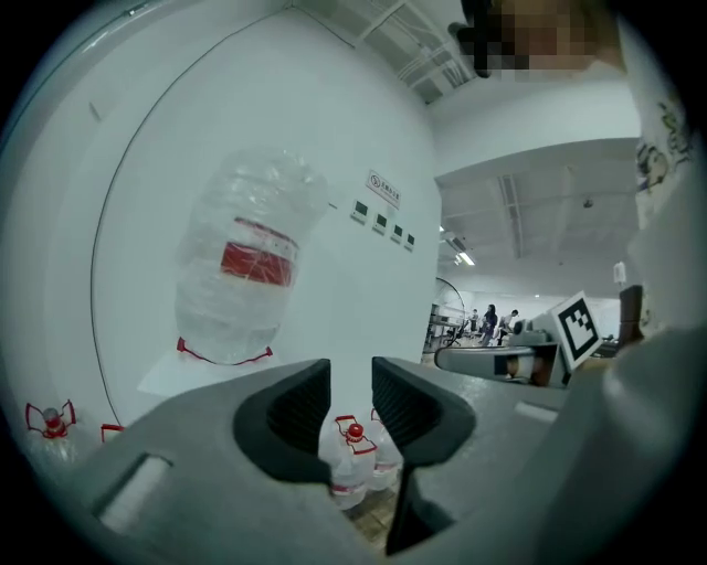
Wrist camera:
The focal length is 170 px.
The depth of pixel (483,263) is 5.187m.
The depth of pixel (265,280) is 0.287m.
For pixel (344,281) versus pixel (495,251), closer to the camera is pixel (344,281).
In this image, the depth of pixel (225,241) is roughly 0.236m.
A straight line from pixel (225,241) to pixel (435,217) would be 1.378m long.
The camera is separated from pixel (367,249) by 0.771m.
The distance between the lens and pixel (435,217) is 1.210m.
